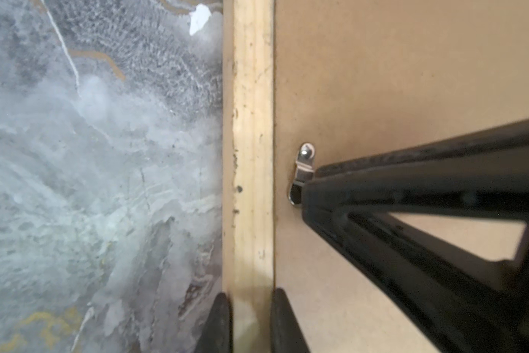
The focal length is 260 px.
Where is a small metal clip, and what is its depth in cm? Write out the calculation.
Position in the image: (304, 161)
Endpoints: (296, 205), (309, 143)
Span in the image = √((309 - 296)² + (205 - 143)²) = 63 px
Real span ≈ 2.5 cm
Distance from the camera = focal length · real span / span in the image = 260 · 2.5 / 63 = 10.3 cm
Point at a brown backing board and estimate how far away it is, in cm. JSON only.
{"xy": [445, 42], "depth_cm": 13.0}
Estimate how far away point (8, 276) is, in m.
0.09
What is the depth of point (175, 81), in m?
0.10
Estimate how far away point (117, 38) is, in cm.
9.6
